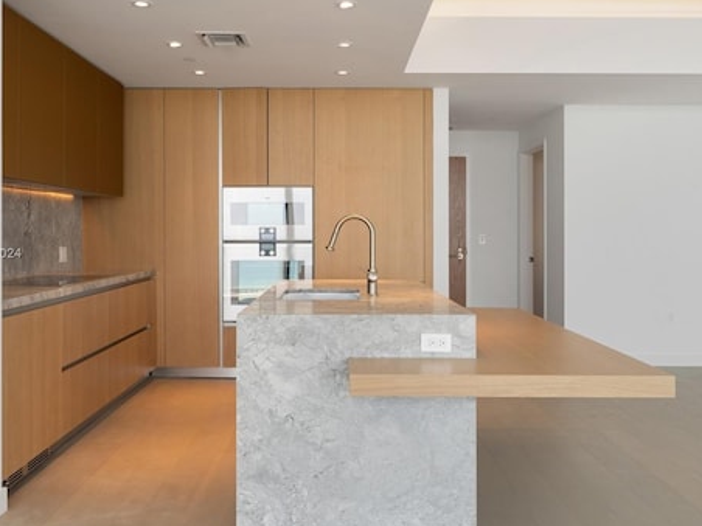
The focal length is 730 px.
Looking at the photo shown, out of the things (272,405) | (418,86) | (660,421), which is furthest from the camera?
(418,86)

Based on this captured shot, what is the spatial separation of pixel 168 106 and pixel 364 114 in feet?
4.91

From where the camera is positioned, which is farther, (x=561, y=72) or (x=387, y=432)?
(x=561, y=72)

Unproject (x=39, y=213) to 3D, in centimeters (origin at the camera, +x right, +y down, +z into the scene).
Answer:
(-205, -33, 474)

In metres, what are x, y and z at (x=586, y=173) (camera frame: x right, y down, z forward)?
(2.02, -0.78, 6.38)

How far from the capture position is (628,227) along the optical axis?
6.42 m

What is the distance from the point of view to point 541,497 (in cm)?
316

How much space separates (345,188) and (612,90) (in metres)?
2.18

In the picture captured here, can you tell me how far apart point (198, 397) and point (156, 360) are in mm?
803

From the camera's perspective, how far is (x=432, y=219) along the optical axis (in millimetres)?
5606

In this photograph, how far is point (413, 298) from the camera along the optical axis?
3.09 m

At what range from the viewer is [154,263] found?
560cm

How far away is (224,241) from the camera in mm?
5614

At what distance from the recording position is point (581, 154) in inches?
251

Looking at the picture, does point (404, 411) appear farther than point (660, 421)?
No

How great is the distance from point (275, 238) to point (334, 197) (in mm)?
551

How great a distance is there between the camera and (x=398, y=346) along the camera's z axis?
8.15ft

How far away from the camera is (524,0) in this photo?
4905 millimetres

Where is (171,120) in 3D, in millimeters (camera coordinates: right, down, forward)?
(-1374, -1093, 5539)

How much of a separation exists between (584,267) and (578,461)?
304 centimetres

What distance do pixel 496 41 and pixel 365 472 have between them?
11.5 ft

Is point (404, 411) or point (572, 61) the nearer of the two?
point (404, 411)

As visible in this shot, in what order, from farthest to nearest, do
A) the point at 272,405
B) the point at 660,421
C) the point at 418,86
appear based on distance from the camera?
1. the point at 418,86
2. the point at 660,421
3. the point at 272,405
